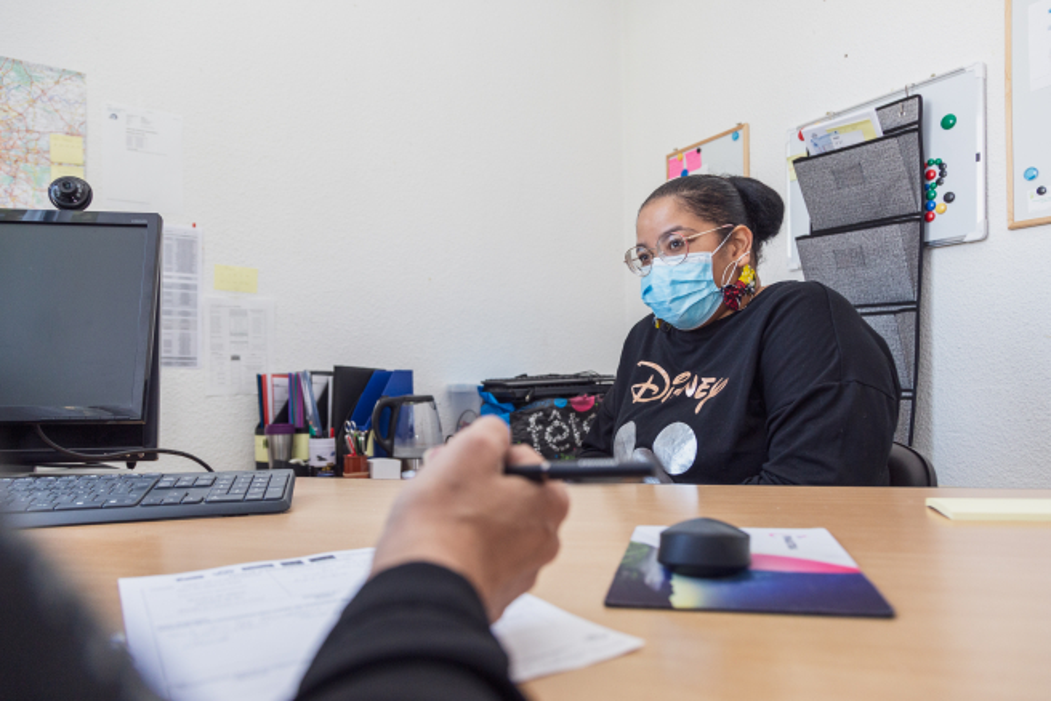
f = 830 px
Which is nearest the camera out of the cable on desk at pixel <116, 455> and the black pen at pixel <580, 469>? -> The black pen.
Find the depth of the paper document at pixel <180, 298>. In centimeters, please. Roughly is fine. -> Roughly 186 centimeters.
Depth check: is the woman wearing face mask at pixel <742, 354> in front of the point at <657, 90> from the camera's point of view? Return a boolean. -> True
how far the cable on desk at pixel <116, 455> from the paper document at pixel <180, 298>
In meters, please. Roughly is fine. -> Roughly 0.70 meters.
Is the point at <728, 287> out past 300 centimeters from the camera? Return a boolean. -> False
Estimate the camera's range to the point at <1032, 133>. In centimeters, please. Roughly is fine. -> Roughly 162 centimeters.
